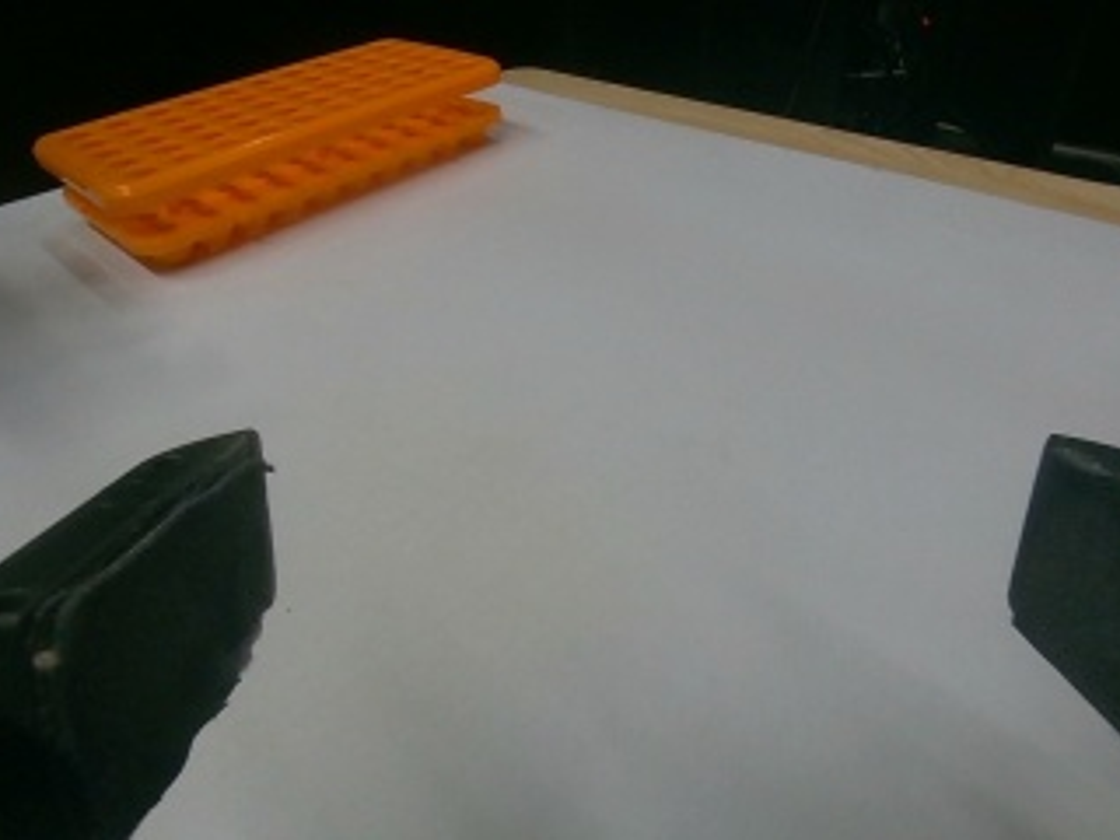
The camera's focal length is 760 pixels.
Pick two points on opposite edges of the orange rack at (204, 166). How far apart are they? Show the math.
Real size ≈ 23.3 cm
Edge pixels: (77, 209), (468, 98)
Size in the image = sqrt((468 - 77)^2 + (209 - 98)^2) = 406 px
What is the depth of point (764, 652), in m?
0.191
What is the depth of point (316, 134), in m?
0.402
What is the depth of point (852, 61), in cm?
158.0
